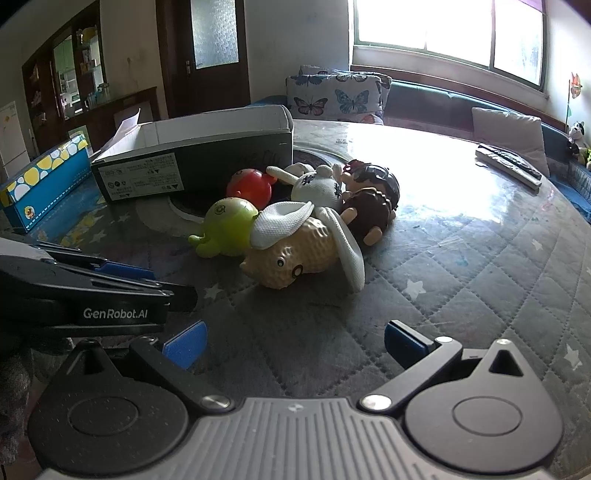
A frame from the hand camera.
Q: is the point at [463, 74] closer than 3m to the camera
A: Yes
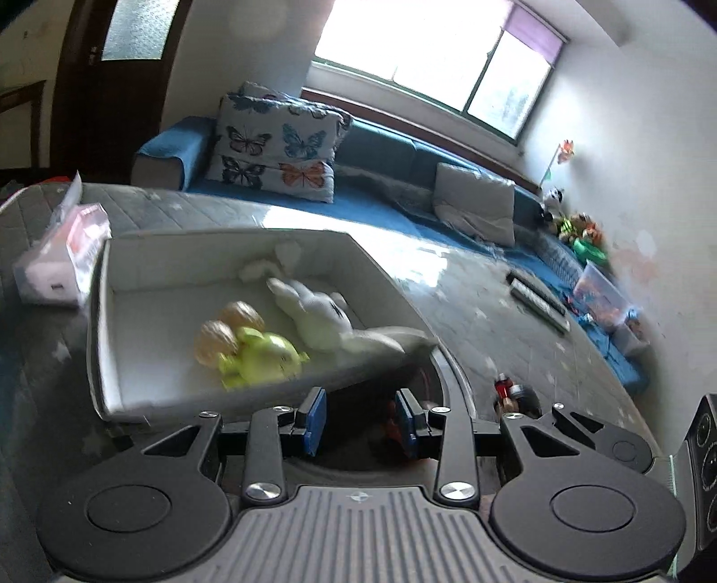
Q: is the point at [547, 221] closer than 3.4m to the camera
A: Yes
